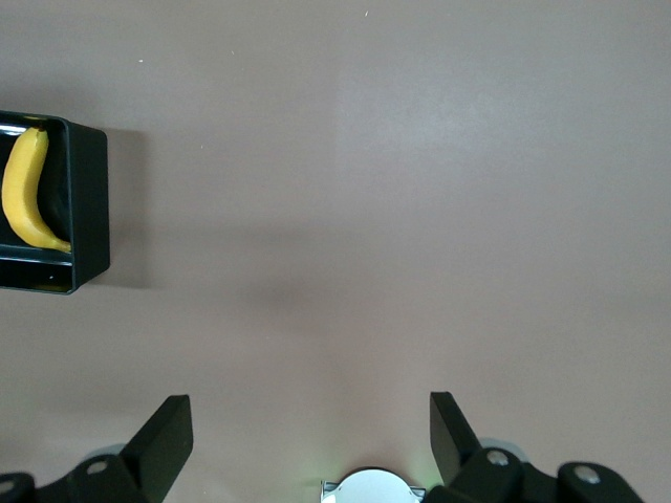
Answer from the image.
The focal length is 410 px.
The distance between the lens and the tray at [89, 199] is 58.5 centimeters.
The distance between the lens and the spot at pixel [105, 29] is 59.1 centimeters.
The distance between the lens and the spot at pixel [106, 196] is 63.4 centimeters.
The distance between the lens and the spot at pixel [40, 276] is 62.6 centimeters.
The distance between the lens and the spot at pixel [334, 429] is 71.1 centimeters.
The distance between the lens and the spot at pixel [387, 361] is 67.9 centimeters.
